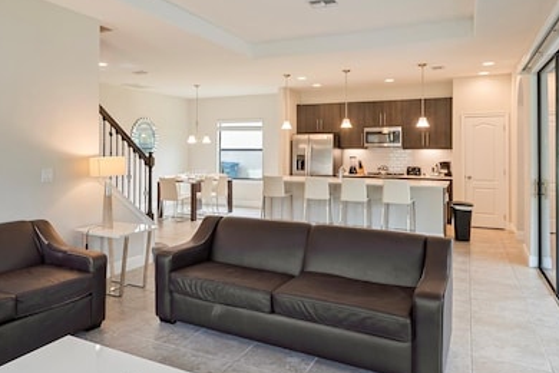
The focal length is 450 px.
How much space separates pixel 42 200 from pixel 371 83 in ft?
23.5

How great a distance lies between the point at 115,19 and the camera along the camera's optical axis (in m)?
4.42

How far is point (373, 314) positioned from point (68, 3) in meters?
3.72

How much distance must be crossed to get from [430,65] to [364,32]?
67.9 inches

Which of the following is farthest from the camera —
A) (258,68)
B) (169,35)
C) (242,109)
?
(242,109)

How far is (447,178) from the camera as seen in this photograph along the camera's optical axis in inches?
359

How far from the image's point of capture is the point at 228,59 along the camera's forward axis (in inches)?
261

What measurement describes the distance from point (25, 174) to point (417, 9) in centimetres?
447

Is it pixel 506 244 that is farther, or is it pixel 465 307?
pixel 506 244

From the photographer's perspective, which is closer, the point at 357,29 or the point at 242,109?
the point at 357,29

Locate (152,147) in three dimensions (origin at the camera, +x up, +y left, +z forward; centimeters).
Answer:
(94, 304, 1042)

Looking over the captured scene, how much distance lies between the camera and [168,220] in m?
9.17

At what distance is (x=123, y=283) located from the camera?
457 cm

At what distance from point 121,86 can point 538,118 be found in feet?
24.4

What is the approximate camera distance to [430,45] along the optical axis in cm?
588

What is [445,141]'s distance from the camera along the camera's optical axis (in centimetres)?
924

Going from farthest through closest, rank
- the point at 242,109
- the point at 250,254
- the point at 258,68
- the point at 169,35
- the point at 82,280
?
the point at 242,109, the point at 258,68, the point at 169,35, the point at 250,254, the point at 82,280

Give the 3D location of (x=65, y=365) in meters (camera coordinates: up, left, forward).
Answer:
(-0.91, 1.10, 2.28)

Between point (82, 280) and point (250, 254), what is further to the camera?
point (250, 254)

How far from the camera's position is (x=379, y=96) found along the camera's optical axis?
388 inches

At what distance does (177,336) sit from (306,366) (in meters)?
1.06

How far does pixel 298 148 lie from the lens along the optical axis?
10.1m

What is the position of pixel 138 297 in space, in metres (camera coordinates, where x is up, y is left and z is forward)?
(-1.12, 1.44, 4.53)
